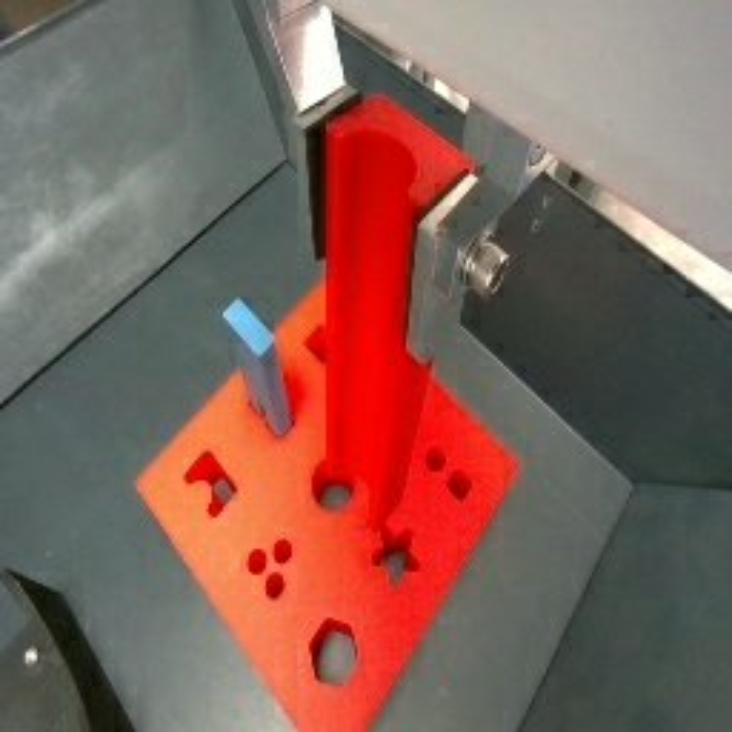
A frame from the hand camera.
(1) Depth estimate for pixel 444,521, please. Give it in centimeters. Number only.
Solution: 35.9
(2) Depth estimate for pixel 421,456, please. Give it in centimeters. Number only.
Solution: 38.1
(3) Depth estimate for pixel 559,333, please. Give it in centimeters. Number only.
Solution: 41.9
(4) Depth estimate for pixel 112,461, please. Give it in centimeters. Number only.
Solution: 42.8
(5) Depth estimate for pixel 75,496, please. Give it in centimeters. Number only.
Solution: 41.4
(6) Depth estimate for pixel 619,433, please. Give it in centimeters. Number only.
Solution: 41.5
